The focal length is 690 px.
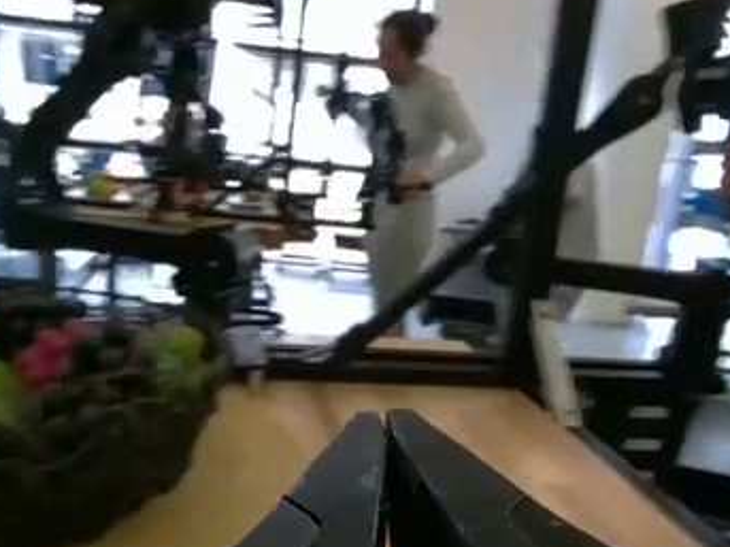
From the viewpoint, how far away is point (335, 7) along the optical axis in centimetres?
355.7

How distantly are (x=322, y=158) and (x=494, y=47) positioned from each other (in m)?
1.19

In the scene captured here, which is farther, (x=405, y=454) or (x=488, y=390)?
(x=488, y=390)

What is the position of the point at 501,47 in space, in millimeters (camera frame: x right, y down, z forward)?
(724, -1210, 3860)

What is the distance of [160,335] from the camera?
0.52 metres

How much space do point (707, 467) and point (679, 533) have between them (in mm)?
881

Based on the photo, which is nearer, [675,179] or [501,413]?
[501,413]

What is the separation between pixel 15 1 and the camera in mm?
3693

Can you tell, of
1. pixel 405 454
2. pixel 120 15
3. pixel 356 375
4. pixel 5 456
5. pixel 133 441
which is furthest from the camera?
pixel 356 375

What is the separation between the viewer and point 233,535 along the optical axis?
44.1 cm

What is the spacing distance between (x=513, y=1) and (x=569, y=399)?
11.504ft

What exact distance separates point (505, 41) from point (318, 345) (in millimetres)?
3415

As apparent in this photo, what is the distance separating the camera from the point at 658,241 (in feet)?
13.46

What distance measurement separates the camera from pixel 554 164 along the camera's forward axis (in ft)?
2.50

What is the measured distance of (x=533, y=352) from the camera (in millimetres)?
791

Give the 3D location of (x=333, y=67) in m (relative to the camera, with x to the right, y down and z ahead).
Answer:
(-0.167, -1.017, 3.487)

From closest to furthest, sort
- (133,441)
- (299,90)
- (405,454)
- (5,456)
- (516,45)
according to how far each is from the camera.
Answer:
1. (405,454)
2. (5,456)
3. (133,441)
4. (299,90)
5. (516,45)

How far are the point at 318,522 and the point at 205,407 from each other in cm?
38.9

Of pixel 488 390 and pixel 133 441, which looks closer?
pixel 133 441

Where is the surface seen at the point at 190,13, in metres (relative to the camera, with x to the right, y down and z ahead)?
(-0.149, -0.219, 0.589)

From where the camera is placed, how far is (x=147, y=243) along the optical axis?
744 mm

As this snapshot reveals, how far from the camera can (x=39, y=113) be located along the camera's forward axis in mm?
742

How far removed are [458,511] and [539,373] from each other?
0.74 m
